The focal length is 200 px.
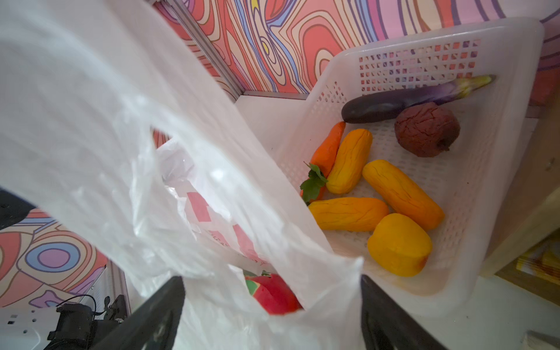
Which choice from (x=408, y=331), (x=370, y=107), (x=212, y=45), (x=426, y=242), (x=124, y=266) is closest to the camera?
(x=408, y=331)

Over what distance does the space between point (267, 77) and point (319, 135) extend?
1.224ft

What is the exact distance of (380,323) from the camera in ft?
0.250

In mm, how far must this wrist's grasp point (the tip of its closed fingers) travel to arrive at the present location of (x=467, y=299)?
168

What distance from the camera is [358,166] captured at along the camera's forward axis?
324 mm

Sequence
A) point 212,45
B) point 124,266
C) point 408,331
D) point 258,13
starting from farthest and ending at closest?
point 212,45 > point 258,13 > point 124,266 > point 408,331

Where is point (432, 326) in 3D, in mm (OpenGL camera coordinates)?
(188, -163, -224)

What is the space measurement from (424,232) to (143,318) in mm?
273

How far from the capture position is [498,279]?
21.5cm

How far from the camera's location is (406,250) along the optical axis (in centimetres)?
21.7

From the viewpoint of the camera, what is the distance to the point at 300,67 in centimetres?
53.2

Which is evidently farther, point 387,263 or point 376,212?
point 376,212

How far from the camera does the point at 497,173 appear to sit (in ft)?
0.583

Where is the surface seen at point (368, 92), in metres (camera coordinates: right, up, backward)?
(0.206, 0.160, -0.406)

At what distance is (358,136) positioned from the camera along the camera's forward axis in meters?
0.339

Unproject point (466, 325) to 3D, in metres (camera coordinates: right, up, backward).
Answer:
(0.214, -0.152, -0.211)

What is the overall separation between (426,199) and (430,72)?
0.211 meters

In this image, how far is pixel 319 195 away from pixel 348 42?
301mm

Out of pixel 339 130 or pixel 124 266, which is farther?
pixel 339 130

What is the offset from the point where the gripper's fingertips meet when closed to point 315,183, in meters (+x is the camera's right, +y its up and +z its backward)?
(0.079, 0.037, -0.235)

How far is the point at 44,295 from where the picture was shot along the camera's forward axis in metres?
0.626

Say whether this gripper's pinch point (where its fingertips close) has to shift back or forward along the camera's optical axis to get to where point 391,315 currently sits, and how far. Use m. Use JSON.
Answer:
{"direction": "back", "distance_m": 0.025}

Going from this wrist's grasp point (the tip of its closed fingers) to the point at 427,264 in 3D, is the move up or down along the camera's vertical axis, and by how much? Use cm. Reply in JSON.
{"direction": "down", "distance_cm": 4.3}

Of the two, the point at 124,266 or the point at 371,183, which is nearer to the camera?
the point at 124,266

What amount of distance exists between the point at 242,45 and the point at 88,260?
84.9 centimetres

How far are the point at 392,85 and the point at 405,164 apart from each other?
15.3 cm

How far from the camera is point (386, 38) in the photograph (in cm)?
34.7
